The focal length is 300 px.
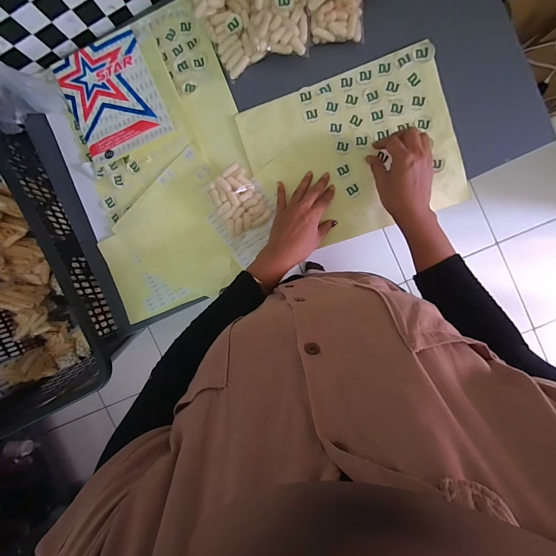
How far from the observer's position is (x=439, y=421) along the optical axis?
0.190m

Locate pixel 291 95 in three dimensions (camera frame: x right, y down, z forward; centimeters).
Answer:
(2.1, -30.5, 50.1)

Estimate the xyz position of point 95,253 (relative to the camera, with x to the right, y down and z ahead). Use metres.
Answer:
(-0.336, -0.044, 0.535)

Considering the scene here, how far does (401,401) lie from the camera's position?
0.664 feet

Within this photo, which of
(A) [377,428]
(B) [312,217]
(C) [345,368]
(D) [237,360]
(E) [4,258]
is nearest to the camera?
(A) [377,428]

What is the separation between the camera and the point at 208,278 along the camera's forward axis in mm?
533

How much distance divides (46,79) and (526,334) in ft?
5.796

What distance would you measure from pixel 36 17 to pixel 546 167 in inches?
66.84

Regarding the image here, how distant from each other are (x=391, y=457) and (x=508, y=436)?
70mm

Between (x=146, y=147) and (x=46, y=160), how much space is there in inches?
7.78

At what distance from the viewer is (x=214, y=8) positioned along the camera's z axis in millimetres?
467

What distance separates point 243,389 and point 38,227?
451 millimetres

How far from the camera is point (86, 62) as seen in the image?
1.654 feet

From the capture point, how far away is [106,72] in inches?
19.98

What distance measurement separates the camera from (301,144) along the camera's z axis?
1.666 ft

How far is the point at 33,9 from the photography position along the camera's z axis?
1.420 feet

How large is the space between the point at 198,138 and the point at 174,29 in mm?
189

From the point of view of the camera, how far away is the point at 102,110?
0.517 meters

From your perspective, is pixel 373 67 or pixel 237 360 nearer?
pixel 237 360

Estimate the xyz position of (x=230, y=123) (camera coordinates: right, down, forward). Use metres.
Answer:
(-0.083, -0.264, 0.507)

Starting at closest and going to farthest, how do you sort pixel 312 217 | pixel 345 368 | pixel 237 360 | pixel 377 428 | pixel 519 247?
pixel 377 428 < pixel 345 368 < pixel 237 360 < pixel 312 217 < pixel 519 247

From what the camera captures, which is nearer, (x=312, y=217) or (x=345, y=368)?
(x=345, y=368)

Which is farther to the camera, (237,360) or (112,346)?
(112,346)
